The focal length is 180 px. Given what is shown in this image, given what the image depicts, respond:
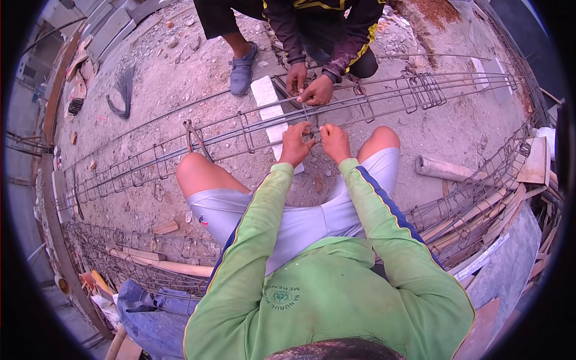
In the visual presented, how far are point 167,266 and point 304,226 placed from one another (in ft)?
2.767

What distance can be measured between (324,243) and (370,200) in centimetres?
15.6

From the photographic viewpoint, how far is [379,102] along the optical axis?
748mm

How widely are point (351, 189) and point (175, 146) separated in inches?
33.29

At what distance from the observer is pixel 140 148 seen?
32.51 inches

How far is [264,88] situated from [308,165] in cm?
34.8

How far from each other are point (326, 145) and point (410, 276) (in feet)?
1.250

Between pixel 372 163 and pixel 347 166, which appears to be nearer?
pixel 347 166

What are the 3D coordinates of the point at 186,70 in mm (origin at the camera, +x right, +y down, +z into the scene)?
(-561, -445, 831)

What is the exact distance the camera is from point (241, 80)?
2.512 ft

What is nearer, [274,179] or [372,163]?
[274,179]

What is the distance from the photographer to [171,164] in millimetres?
809

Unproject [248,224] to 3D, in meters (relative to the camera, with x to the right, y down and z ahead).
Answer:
(-0.079, 0.144, 0.340)

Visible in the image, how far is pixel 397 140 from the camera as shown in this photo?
1.686ft

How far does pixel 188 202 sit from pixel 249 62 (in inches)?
25.39

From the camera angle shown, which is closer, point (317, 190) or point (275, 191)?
point (275, 191)

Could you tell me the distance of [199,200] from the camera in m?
0.402

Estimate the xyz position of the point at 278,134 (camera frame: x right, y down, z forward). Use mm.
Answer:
(-32, -56, 597)

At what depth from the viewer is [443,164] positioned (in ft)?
2.020

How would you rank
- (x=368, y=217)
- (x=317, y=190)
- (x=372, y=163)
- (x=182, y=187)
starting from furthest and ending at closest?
(x=317, y=190), (x=372, y=163), (x=182, y=187), (x=368, y=217)

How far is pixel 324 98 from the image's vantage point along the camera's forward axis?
1.779 ft

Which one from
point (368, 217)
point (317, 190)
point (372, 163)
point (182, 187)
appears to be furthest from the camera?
point (317, 190)

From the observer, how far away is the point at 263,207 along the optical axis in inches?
15.28
